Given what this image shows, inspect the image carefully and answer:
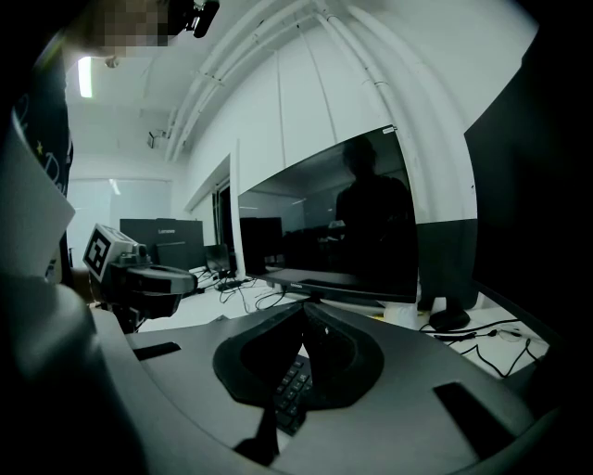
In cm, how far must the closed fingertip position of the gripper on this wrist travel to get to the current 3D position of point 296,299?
46.2

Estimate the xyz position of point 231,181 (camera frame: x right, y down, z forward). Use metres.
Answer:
(-0.577, -0.439, 1.021)

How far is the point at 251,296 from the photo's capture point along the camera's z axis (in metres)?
0.61

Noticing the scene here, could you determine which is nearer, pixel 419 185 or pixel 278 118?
pixel 419 185

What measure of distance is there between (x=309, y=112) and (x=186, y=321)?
1.08m

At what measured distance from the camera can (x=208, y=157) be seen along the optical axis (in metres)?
1.45

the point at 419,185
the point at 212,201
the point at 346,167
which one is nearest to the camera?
the point at 346,167

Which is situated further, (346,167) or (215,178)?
(215,178)

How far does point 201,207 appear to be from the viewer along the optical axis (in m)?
2.03

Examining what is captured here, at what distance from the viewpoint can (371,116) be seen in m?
0.44

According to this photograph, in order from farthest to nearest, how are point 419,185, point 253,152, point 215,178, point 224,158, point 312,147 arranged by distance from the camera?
point 215,178 → point 224,158 → point 253,152 → point 312,147 → point 419,185

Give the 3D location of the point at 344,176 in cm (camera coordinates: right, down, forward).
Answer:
(9.4, -13.2, 29.5)

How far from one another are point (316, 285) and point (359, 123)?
64.3 centimetres

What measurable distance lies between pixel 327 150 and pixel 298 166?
0.305 ft

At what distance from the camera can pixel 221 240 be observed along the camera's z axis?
165.0 cm

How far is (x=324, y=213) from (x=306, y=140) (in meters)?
0.52

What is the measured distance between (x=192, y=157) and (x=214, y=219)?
1.57 m

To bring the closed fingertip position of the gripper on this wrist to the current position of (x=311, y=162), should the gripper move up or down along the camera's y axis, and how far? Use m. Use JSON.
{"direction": "up", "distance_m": 0.243}

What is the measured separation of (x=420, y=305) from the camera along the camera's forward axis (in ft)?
0.99

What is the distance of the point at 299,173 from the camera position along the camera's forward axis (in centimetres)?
36.8

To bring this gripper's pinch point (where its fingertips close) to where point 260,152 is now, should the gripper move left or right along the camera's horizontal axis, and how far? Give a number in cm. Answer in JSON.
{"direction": "left", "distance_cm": 26.9}

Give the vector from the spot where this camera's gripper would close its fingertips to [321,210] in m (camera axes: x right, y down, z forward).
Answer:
(0.053, -0.116, 0.234)

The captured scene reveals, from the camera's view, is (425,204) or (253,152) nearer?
(425,204)

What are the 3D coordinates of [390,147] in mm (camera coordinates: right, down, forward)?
(176, -175, 226)

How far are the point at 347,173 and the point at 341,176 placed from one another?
0.056 ft

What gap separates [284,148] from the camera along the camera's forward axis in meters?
0.71

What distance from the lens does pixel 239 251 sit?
99.4 centimetres
